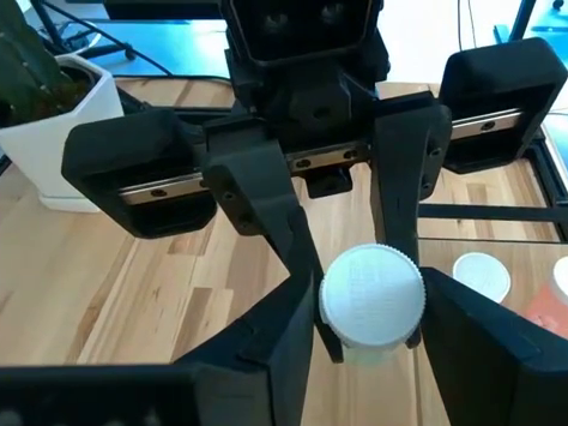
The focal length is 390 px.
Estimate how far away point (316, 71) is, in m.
0.15
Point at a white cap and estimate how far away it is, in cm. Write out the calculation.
Pixel: (372, 294)
Opposite edges: (319, 296), (424, 296)
Size in pixels = 424 - 319 = 105 px
Real size ≈ 2.6 cm
Distance = focal length * real size / size in pixels = 390 * 2.6 / 105 = 9.7 cm
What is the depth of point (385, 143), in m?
0.14
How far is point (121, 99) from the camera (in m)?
0.50
